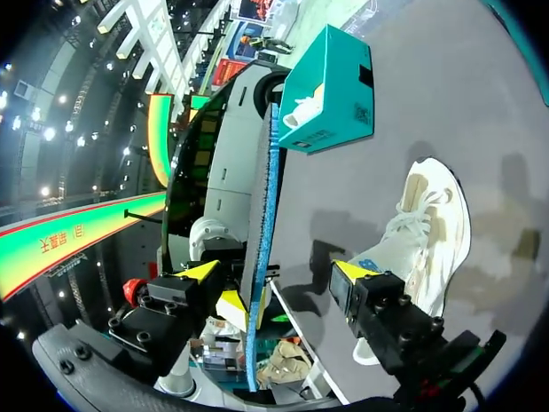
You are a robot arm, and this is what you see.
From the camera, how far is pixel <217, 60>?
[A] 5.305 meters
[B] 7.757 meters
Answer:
A
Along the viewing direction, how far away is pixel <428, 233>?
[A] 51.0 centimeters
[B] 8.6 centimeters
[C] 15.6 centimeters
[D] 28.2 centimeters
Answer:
C
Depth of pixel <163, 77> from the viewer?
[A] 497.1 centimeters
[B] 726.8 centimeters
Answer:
A
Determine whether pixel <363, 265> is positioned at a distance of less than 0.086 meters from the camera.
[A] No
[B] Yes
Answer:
A
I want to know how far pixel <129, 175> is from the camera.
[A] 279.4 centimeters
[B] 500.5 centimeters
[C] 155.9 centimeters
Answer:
B
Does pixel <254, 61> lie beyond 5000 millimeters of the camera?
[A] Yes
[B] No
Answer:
B
